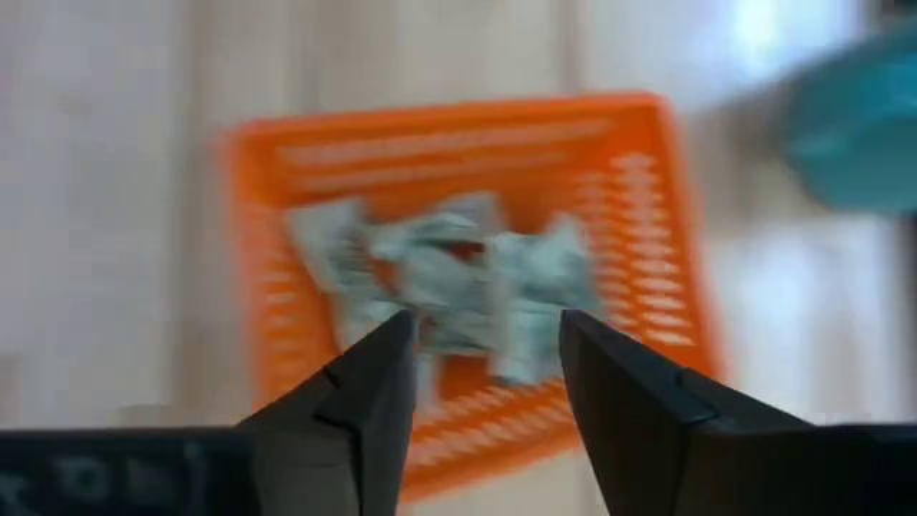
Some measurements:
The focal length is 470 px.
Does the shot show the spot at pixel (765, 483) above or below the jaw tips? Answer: below
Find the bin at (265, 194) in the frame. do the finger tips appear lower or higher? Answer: lower
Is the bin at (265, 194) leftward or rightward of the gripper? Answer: left
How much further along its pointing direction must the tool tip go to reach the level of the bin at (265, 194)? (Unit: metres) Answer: 0.051
